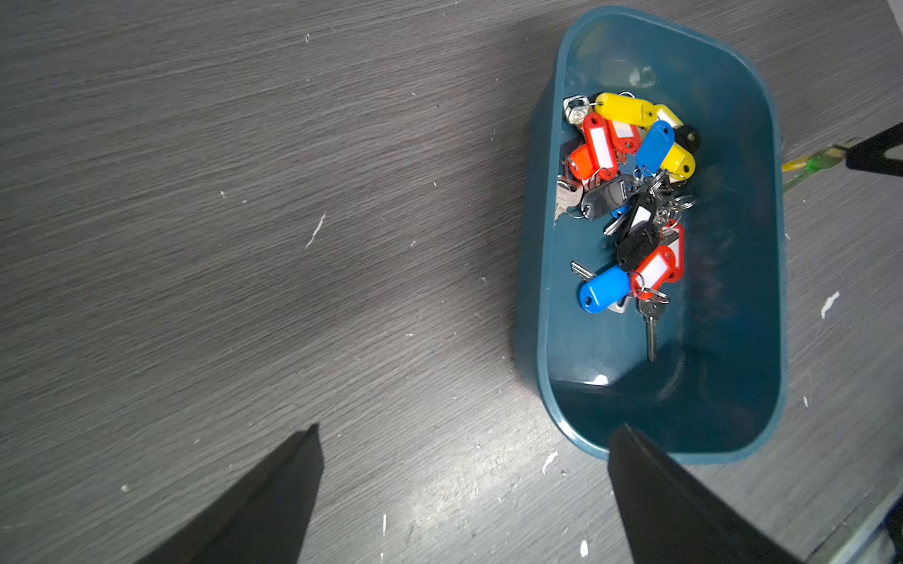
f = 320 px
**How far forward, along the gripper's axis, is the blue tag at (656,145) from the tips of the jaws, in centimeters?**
19.3 cm

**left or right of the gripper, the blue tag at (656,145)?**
right

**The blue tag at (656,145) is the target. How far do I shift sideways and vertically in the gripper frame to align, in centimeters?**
15.1 cm right and 6.0 cm up

